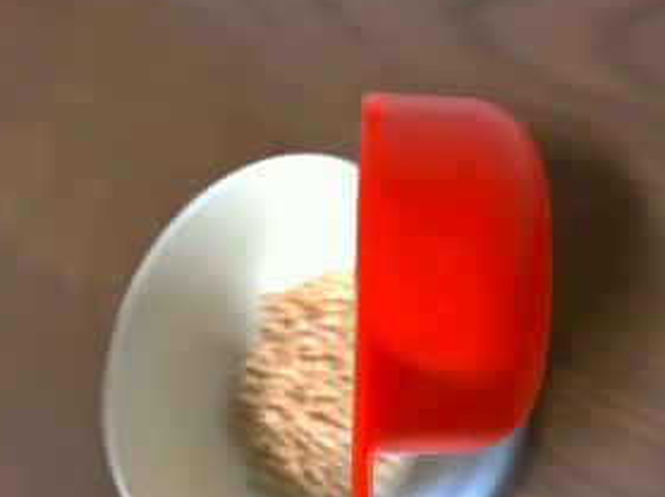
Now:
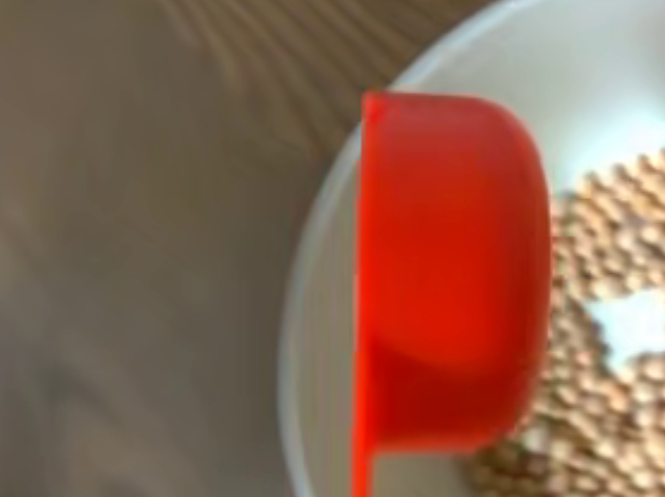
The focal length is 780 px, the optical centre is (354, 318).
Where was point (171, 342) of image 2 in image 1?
[42, 481]
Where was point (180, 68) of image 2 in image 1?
[35, 278]
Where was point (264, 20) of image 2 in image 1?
[93, 235]
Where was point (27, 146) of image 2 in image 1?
out of view
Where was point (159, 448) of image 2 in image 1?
out of view
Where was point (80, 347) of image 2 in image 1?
out of view
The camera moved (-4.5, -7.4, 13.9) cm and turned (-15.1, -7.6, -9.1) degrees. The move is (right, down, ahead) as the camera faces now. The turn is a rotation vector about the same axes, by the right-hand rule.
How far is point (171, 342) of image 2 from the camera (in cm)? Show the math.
Same point in image 1: (42, 481)
Lens distortion: small
Without the rotation = (42, 481) rotated by (15.1, 7.6, 9.1) degrees = (155, 231)
Shift in y = 231 - 342 = -111 px
Pixels from centre = 231 - 318 = -87 px
Depth = (focal length * move down - pixels from centre * move ahead) / shift = (780 * (-7.4) - (-87) * 13.9) / (-111) = (-5772 - (-1209.3)) / (-111) = -4562.7 / (-111) = 41.1 cm
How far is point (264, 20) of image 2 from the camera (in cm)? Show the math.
Same point in image 1: (93, 235)
Lens distortion: small
Without the rotation = (93, 235) rotated by (15.1, 7.6, 9.1) degrees = (223, -11)
Shift in x = 223 - 264 = -41 px
Pixels from centre = 223 - 354 = -131 px
Depth = (focal length * move right - pixels from centre * move ahead) / shift = (780 * (-4.5) - (-131) * 13.9) / (-41) = (-3510 - (-1820.9)) / (-41) = -1689.1 / (-41) = 41.2 cm
